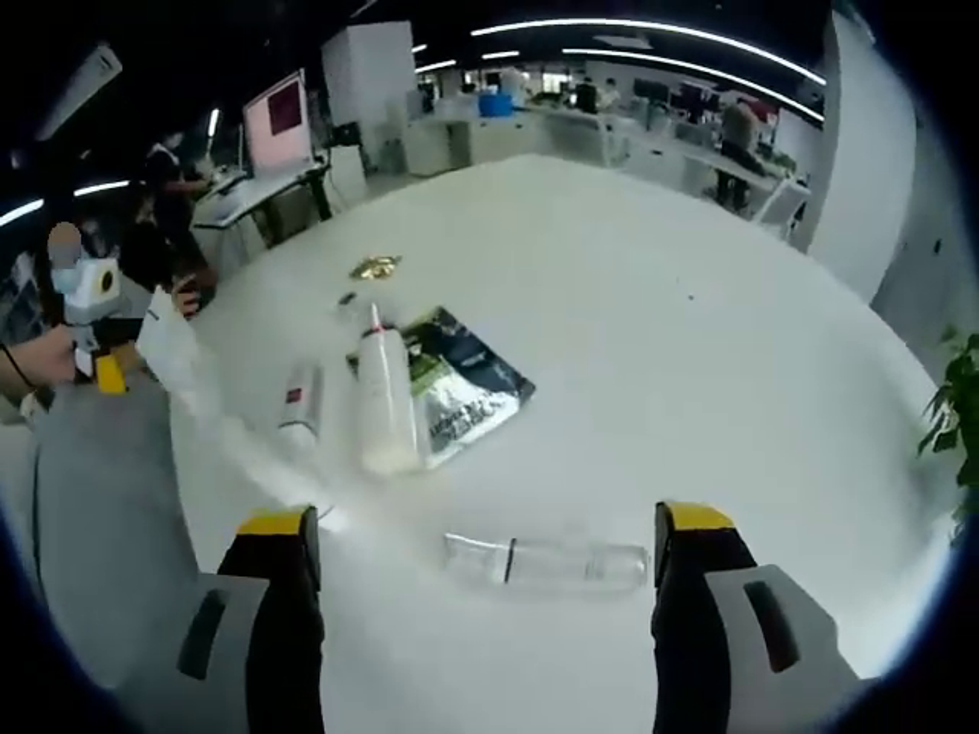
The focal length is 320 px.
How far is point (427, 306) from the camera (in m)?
0.36
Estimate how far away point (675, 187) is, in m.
1.62
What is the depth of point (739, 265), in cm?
42.8
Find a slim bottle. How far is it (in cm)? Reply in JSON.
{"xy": [386, 404], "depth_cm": 22.6}
